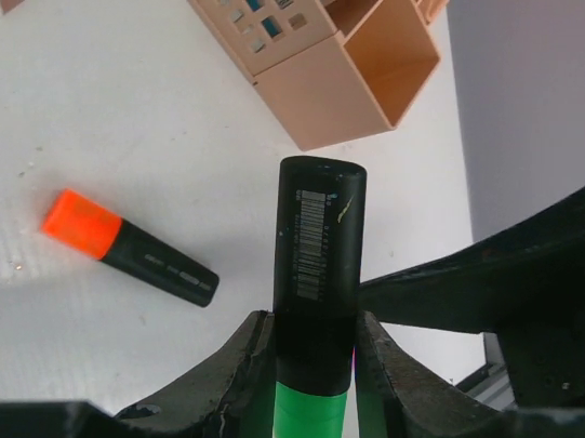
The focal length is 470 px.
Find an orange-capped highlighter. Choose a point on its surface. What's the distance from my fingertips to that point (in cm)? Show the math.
Where the fingertips would meet: pixel (317, 323), depth ≈ 14.9 cm
Orange-capped highlighter: pixel (81, 224), depth ≈ 24.5 cm
Forward = object depth - fingertip depth = 24.5 - 14.9 = 9.6 cm
Right of the fingertips ≈ -12.5 cm
Down from the fingertips ≈ -4.0 cm
Straight-line distance = √(forward² + right² + down²) = √(9.6² + (-12.5)² + (-4.0)²) = 16.3 cm
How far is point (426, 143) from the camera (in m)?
0.470
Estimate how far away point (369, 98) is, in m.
0.287
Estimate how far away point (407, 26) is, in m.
0.325
